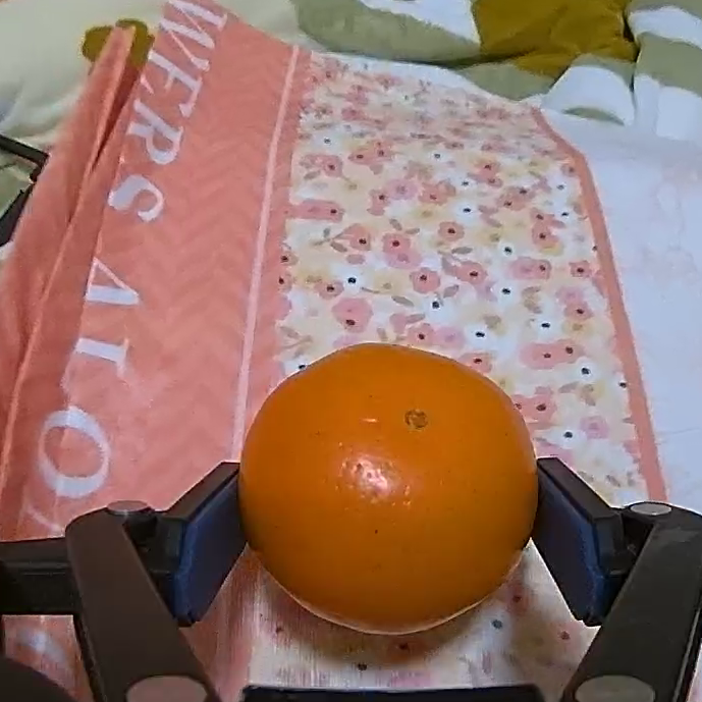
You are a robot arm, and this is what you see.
| the larger orange at [388, 479] est. width | 5.4 centimetres. |
